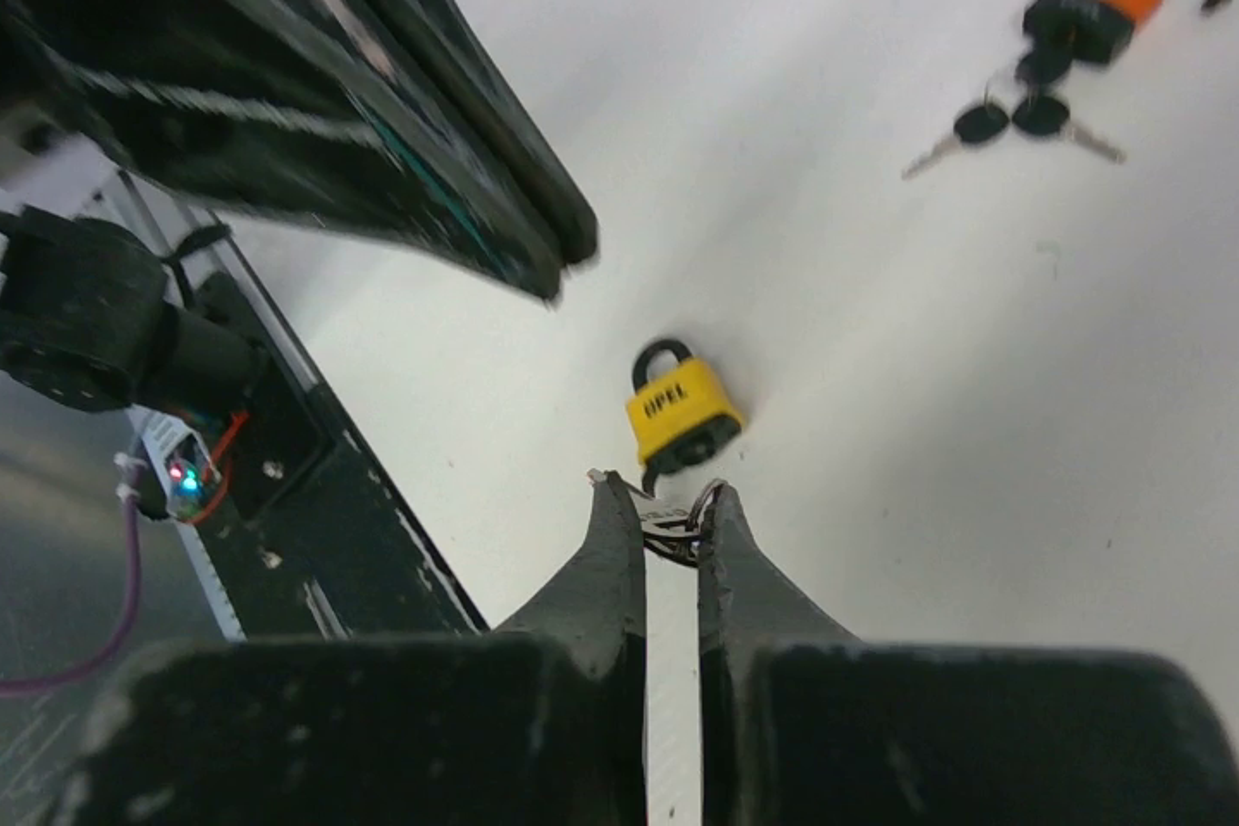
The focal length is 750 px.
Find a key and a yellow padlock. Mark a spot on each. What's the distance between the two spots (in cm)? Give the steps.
Key: pixel (1041, 116), depth ≈ 34.1 cm
Yellow padlock: pixel (687, 420), depth ≈ 32.8 cm
Gap across the image ≈ 21.6 cm
Depth gap = 34.1 - 32.8 = 1.3 cm
Straight-line distance = √(gap across the image² + depth gap²) = √(21.6² + 1.3²) = 21.6 cm
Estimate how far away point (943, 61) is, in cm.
37.4
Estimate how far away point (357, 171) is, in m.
0.12
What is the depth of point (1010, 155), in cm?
34.6
